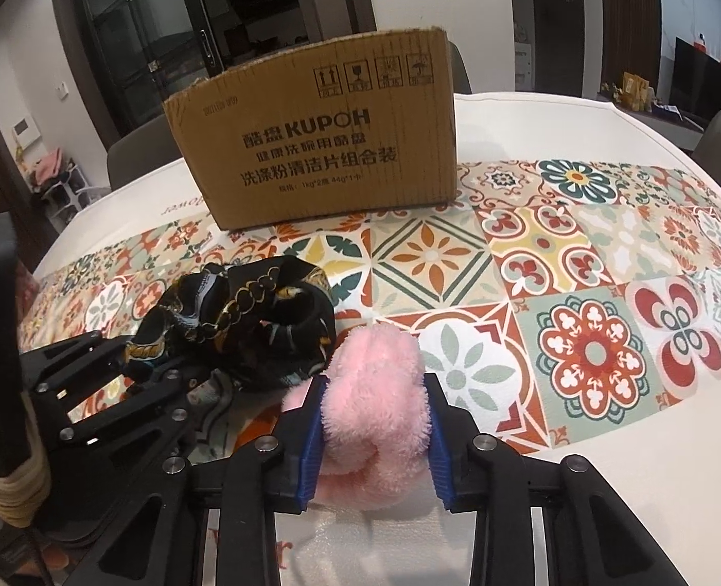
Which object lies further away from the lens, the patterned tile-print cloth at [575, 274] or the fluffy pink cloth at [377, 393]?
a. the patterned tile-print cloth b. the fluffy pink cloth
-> a. the patterned tile-print cloth
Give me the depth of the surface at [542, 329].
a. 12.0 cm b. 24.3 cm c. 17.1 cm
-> c. 17.1 cm
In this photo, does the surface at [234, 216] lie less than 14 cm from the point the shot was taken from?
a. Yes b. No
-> b. No
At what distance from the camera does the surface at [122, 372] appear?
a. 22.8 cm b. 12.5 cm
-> b. 12.5 cm
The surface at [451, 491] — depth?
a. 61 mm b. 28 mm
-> a. 61 mm
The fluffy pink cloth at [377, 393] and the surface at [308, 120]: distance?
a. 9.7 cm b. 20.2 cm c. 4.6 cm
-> b. 20.2 cm
